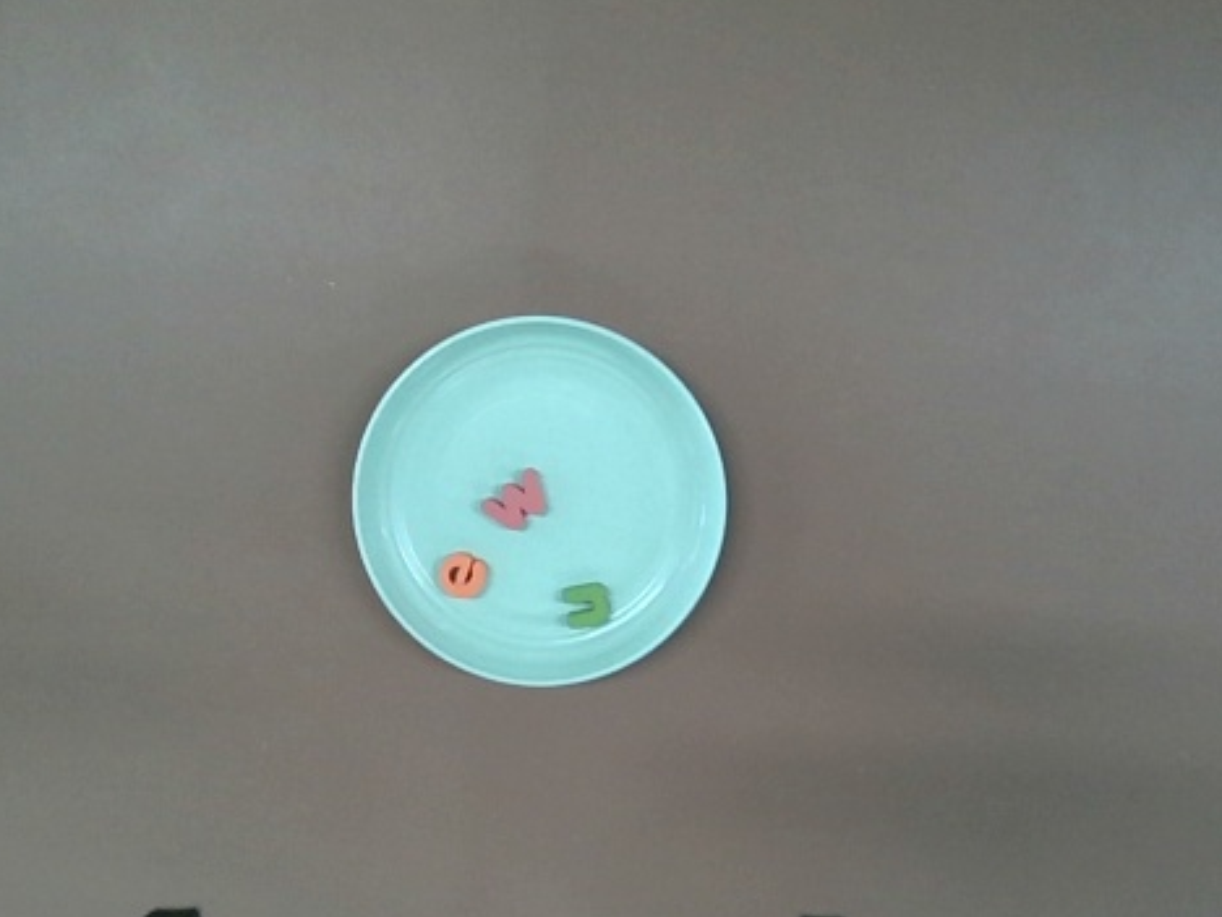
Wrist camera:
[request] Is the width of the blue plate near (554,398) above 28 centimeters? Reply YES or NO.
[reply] NO
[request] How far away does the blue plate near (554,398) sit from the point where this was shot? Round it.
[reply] about 55 centimeters
